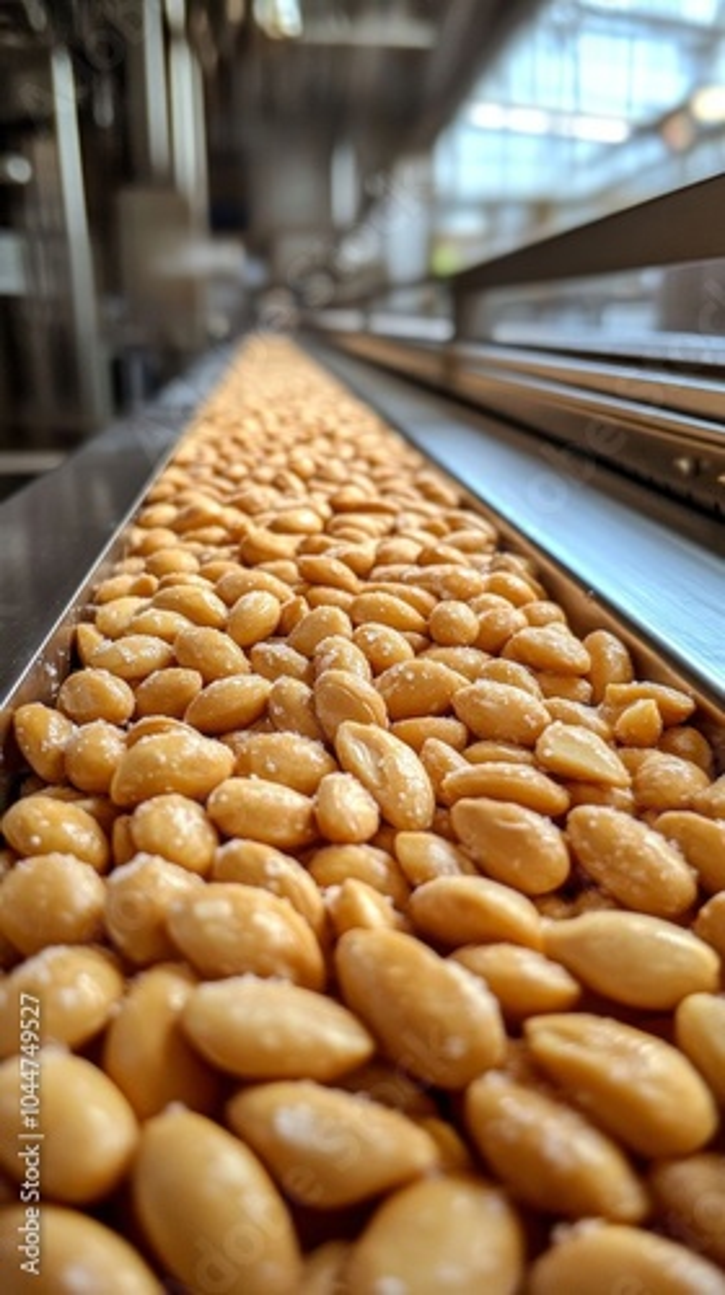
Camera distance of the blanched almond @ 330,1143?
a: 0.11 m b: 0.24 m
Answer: a
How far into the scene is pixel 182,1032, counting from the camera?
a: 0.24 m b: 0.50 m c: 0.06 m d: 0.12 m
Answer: d
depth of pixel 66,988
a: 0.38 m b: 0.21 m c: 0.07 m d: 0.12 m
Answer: d
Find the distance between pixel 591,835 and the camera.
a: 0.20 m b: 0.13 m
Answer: b
